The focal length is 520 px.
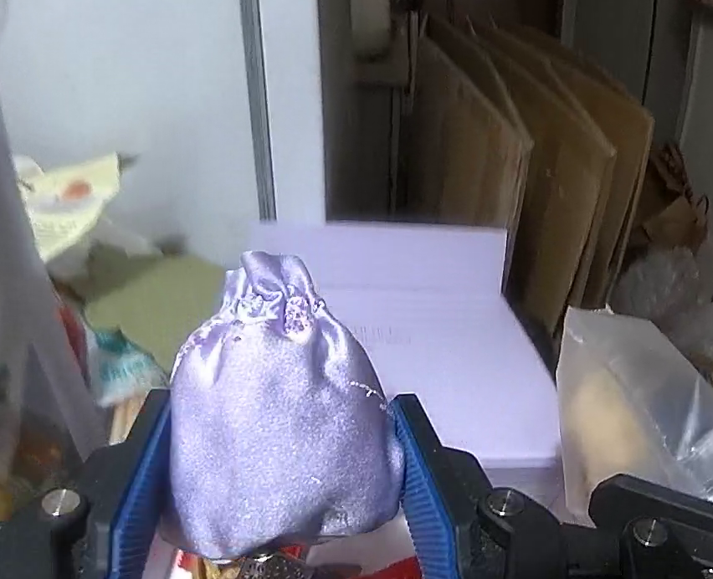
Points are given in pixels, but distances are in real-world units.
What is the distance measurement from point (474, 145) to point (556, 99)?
0.10 metres

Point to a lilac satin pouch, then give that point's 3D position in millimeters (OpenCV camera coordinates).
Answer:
[280,424], at (-14, 26, 95)

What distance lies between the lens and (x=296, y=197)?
1.363 feet

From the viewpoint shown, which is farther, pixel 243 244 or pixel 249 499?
pixel 243 244

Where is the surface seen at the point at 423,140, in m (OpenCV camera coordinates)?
(0.114, -0.241, 0.813)

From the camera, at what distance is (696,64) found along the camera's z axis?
140.0 centimetres

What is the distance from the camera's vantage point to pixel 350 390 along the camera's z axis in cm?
10.4

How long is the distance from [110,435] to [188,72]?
269mm

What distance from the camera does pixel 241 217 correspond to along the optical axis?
1.409ft

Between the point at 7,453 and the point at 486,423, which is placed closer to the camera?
the point at 7,453

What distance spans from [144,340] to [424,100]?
25.01 inches

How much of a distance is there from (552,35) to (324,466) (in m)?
3.42

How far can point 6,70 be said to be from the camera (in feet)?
1.14

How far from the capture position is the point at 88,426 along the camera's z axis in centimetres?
20.7

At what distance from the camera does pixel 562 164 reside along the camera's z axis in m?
0.47

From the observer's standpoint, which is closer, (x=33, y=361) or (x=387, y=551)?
(x=33, y=361)

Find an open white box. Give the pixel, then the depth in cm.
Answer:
(448, 340), 35.5 cm

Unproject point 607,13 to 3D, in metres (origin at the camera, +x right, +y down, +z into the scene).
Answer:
(1.420, -1.444, 2.260)

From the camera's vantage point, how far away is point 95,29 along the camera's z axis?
0.33 m

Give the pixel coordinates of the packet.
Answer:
(640, 407)
